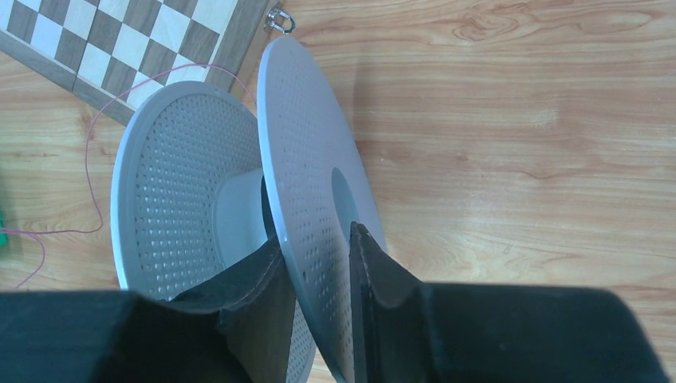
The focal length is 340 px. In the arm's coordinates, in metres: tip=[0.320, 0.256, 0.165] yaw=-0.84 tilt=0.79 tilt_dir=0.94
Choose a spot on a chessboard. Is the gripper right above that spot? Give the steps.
Chessboard: pixel (97, 44)
Spot straight below the gripper: (320, 230)
Gap right in the image ~ -0.237 m
Gap up in the image ~ 0.132 m
Image right, in the arm's axes = (cos(yaw), sin(yaw)) = (cos(-0.84), sin(-0.84)) = (0.667, -0.745)
Image up, in the arm's axes = (-sin(yaw), cos(yaw)) = (0.745, 0.667)
Move = gap right * image right + gap up * image up = -0.237 * (0.667, -0.745) + 0.132 * (0.745, 0.667) = (-0.060, 0.265) m
Target = tip + move = (0.320, 0.256) + (-0.060, 0.265) = (0.260, 0.521) m
Length of the move = sqrt((-0.060)**2 + 0.265**2) = 0.272 m
Lined up (within 0.02 m)? 0.272 >= 0.02, so no
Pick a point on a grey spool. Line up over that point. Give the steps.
Grey spool: pixel (189, 144)
Spot straight below the gripper: (320, 230)
Gap right in the image ~ -0.067 m
Gap up in the image ~ 0.039 m
Image right, in the arm's axes = (cos(yaw), sin(yaw)) = (cos(-0.84), sin(-0.84)) = (0.667, -0.745)
Image up, in the arm's axes = (-sin(yaw), cos(yaw)) = (0.745, 0.667)
Move = gap right * image right + gap up * image up = -0.067 * (0.667, -0.745) + 0.039 * (0.745, 0.667) = (-0.016, 0.076) m
Target = tip + move = (0.320, 0.256) + (-0.016, 0.076) = (0.304, 0.332) m
Length of the move = sqrt((-0.016)**2 + 0.076**2) = 0.078 m
Lined up before the move (within 0.02 m)? 0.078 >= 0.02, so no
